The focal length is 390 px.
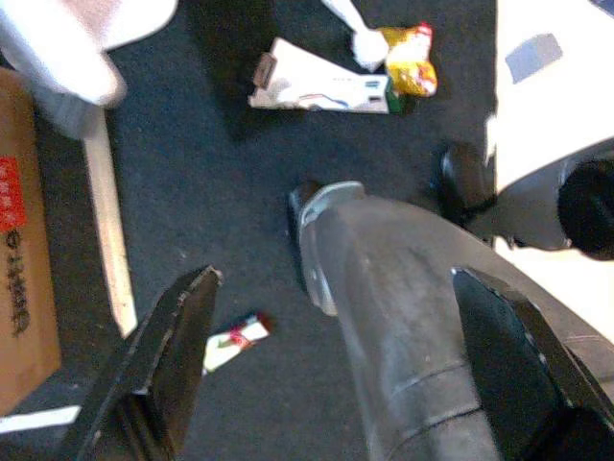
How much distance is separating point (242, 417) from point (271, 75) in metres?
0.56

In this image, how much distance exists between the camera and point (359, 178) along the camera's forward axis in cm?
62.2

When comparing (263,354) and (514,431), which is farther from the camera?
(263,354)

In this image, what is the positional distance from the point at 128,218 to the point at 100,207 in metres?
0.04

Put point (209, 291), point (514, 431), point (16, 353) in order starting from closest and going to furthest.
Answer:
point (514, 431) < point (209, 291) < point (16, 353)

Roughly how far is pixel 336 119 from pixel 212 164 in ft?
0.67

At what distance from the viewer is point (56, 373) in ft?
2.11

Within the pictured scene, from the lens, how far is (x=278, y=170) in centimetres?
61.2

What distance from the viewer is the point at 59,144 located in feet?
1.92

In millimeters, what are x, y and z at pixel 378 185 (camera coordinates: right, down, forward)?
(111, -73, 626)

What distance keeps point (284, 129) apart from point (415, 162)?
0.702 ft

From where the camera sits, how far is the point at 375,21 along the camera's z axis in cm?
58.3

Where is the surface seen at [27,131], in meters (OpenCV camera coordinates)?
(-0.393, -0.142, 0.547)

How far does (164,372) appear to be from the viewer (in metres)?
0.07

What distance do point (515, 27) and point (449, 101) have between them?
15.3 centimetres

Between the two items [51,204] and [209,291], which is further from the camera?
[51,204]

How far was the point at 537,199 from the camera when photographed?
420 mm

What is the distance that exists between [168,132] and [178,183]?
7.9 centimetres

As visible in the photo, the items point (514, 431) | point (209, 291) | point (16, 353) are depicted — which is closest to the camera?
point (514, 431)

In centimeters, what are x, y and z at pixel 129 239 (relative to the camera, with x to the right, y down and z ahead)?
(-28.0, 1.2, 61.5)

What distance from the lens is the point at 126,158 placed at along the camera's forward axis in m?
0.59

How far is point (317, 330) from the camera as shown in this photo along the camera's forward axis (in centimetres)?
65.7

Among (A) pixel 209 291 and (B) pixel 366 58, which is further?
(B) pixel 366 58
